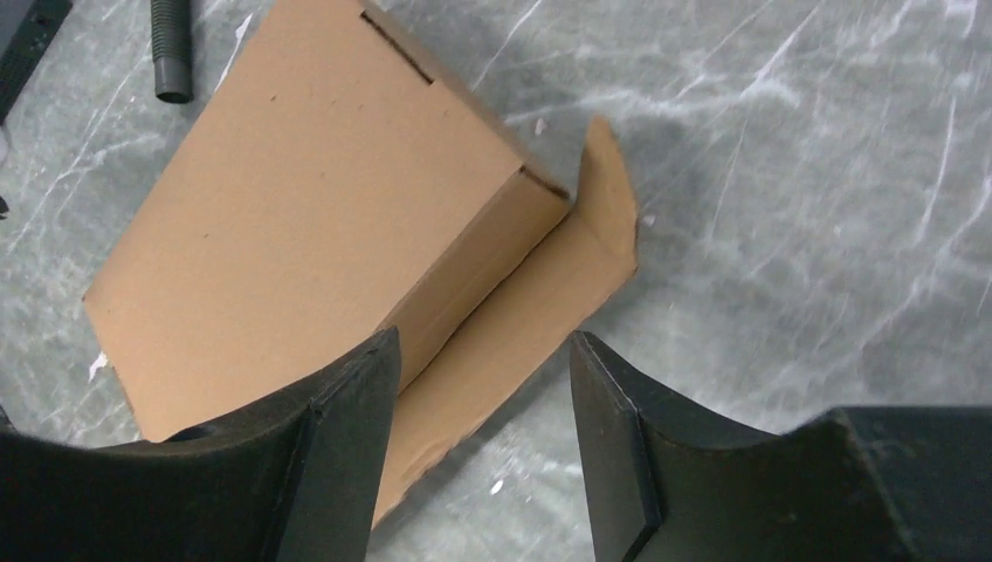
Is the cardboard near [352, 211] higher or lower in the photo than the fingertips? higher
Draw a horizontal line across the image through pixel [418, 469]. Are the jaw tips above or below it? above
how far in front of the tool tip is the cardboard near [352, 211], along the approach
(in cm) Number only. 9.1
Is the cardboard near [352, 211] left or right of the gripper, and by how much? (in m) left by 0.064
